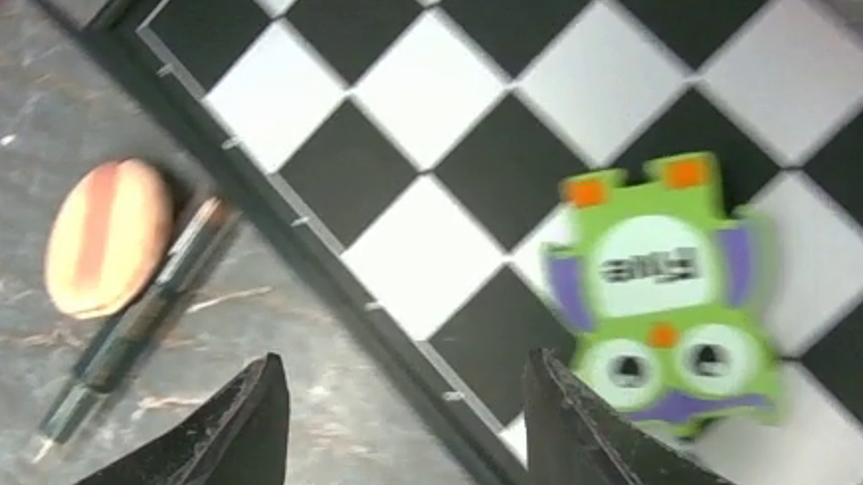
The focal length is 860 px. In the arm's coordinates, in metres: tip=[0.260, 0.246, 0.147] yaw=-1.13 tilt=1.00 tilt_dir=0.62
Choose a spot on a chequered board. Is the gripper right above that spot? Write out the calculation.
Chequered board: at (472, 18)
Spot straight below the gripper: (503, 369)
Offset right in the picture ≈ -0.008 m
Offset up in the picture ≈ 0.103 m
Picture right, in the arm's axes = (cos(yaw), sin(yaw)) = (cos(-1.13), sin(-1.13)) = (0.427, -0.904)
Picture up, in the arm's axes = (-sin(yaw), cos(yaw)) = (0.904, 0.427)
Move = offset right × picture right + offset up × picture up = -0.008 × (0.427, -0.904) + 0.103 × (0.904, 0.427) = (0.090, 0.051) m
New position = tip + move = (0.260, 0.246) + (0.090, 0.051) = (0.350, 0.297) m
Distance to move = √(0.090² + 0.051²) = 0.103 m
Lined up (within 0.02 m)? 0.103 ≥ 0.02, so no
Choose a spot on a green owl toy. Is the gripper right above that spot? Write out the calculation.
Green owl toy: at (660, 276)
Spot straight below the gripper: (503, 369)
Offset right in the picture ≈ 0.043 m
Offset up in the picture ≈ 0.024 m
Picture right, in the arm's axes = (cos(yaw), sin(yaw)) = (cos(-1.13), sin(-1.13)) = (0.427, -0.904)
Picture up, in the arm's axes = (-sin(yaw), cos(yaw)) = (0.904, 0.427)
Move = offset right × picture right + offset up × picture up = 0.043 × (0.427, -0.904) + 0.024 × (0.904, 0.427) = (0.040, -0.029) m
New position = tip + move = (0.260, 0.246) + (0.040, -0.029) = (0.300, 0.217) m
Distance to move = √(0.040² + (-0.029)²) = 0.049 m
Lined up (within 0.02 m)? 0.049 ≥ 0.02, so no
